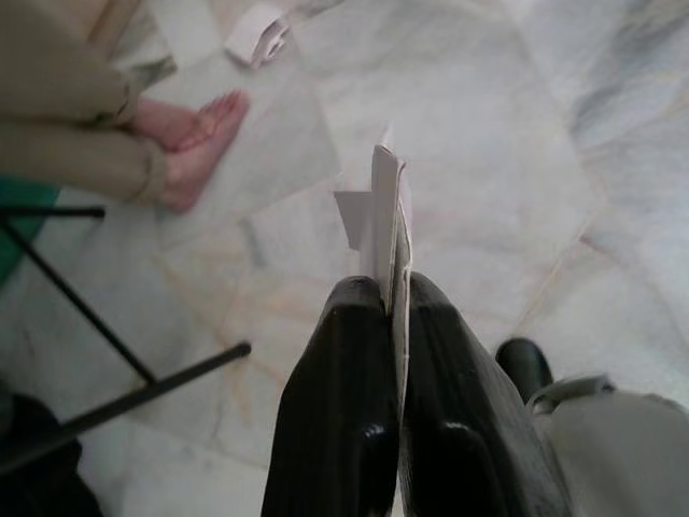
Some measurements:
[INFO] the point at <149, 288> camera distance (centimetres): 82.7
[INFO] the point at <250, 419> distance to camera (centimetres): 73.4
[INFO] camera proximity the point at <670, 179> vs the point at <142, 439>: point at <670, 179>
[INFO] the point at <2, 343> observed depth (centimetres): 89.4
